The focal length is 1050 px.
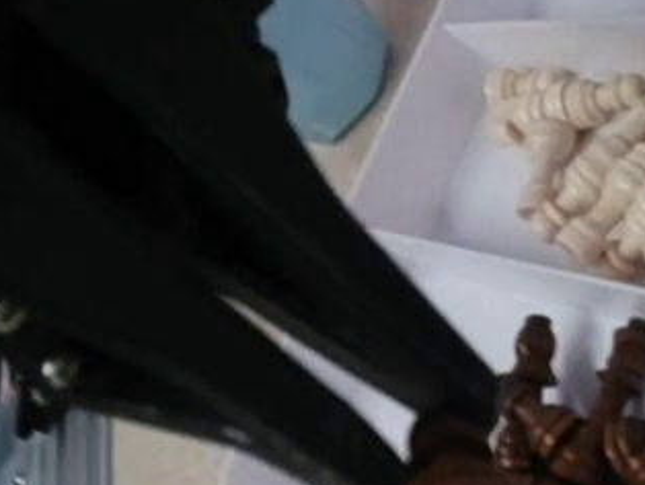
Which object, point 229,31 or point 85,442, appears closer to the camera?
point 229,31

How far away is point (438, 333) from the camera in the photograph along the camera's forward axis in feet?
0.421

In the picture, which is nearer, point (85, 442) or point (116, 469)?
point (116, 469)

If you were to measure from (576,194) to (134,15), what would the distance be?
7.95 inches

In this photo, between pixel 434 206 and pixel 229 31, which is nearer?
pixel 229 31

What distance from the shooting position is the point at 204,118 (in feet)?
0.429

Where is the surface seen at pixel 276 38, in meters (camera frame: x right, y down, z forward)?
(-0.019, -0.081, 0.415)

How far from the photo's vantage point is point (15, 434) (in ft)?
1.983

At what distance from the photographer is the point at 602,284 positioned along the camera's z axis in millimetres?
264

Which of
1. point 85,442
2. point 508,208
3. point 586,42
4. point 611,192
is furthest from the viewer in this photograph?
point 85,442

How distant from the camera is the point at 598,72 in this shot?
337mm

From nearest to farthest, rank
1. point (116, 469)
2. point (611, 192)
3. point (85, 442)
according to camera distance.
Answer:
point (611, 192) < point (116, 469) < point (85, 442)

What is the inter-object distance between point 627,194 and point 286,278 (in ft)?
0.585

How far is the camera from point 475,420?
129 millimetres

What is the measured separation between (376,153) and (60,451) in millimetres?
281

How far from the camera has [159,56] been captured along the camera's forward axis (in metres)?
0.133

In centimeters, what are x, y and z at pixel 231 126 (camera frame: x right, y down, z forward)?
(-1.1, -1.4, 13.1)

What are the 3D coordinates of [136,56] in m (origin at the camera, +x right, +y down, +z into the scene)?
(-0.024, -0.024, 0.132)

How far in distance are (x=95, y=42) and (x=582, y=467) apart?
0.181m

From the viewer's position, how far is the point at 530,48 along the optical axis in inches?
13.74

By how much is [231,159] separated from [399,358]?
0.032m

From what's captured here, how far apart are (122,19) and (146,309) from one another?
3.8cm

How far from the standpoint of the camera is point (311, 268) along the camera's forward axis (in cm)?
12.9
